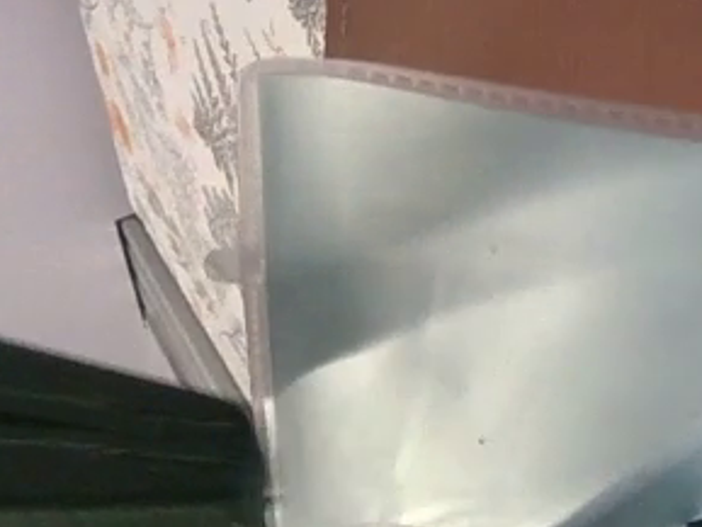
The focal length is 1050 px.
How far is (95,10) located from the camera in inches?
20.17

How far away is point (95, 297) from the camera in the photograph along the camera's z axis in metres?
0.722

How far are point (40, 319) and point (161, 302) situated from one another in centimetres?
10.6

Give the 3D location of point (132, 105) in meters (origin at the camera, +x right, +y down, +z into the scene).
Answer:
(-0.104, -0.077, 0.515)

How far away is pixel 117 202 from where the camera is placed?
684mm

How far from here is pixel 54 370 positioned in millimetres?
114

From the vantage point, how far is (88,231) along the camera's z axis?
68.8cm

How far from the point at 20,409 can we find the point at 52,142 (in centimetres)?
55.0

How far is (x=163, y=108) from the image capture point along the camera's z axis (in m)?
0.442

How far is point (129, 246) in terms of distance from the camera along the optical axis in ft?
2.305

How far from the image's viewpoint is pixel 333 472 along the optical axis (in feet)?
0.413

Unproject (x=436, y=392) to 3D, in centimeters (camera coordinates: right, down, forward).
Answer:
(1.0, 1.5, 12.1)

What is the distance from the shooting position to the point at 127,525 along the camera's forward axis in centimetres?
10.9

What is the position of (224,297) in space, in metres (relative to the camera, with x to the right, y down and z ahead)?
(-0.055, 0.014, 0.476)
